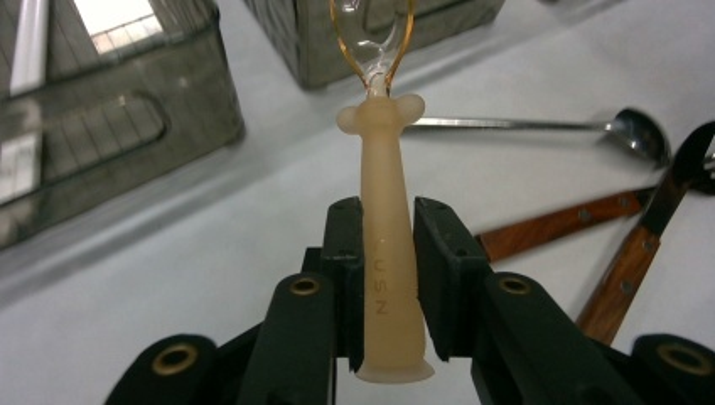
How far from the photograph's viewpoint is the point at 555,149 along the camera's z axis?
0.217m

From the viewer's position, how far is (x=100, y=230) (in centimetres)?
17.0

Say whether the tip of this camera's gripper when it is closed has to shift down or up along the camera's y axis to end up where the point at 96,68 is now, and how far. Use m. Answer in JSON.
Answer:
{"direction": "up", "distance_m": 0.050}

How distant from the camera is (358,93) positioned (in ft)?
0.713

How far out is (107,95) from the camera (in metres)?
0.124

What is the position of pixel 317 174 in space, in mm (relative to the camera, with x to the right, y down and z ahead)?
(-21, -15, 194)

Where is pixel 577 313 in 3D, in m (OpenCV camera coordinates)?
(0.109, 0.054, 0.179)

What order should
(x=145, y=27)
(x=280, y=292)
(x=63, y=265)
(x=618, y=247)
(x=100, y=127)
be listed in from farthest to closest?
(x=145, y=27) → (x=618, y=247) → (x=63, y=265) → (x=100, y=127) → (x=280, y=292)

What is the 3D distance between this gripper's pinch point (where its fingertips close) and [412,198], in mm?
84

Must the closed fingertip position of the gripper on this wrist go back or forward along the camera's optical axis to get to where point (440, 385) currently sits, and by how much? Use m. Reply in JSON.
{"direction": "forward", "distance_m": 0.047}

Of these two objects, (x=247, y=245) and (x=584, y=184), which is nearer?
(x=247, y=245)

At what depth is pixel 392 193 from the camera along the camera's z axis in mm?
92

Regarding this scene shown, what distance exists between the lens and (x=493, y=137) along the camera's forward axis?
0.215 meters

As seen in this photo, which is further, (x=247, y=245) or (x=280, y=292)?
(x=247, y=245)

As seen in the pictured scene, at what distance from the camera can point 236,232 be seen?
0.582 ft

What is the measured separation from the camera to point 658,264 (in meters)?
0.193

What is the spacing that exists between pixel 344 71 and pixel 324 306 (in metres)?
0.173

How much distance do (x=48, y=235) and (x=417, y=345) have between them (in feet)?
0.581

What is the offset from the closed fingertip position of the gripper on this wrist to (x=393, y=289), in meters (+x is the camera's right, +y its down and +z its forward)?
(-0.001, 0.013, -0.028)

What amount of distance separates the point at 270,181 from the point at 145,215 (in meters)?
0.061

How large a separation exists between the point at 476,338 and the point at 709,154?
0.253 meters

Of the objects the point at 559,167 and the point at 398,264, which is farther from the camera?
the point at 559,167

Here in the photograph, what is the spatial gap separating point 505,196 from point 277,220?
123 mm

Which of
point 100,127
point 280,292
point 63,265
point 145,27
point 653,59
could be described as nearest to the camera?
point 280,292

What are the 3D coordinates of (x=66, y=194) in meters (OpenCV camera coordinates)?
(-0.123, -0.003, 0.153)

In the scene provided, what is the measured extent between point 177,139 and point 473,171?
15.2 centimetres

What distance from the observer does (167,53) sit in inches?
4.90
